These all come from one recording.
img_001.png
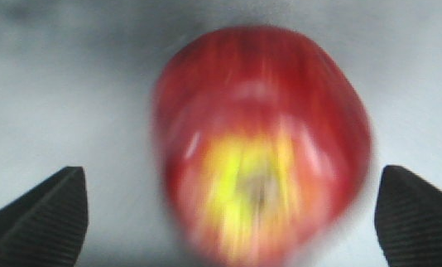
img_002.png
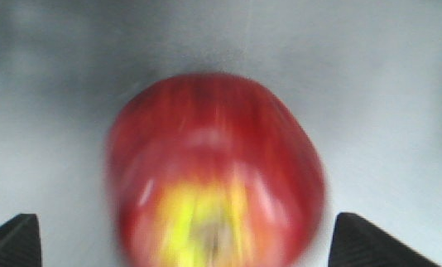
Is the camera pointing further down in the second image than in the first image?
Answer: no
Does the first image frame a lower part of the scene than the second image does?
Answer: yes
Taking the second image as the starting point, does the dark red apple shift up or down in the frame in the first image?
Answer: up
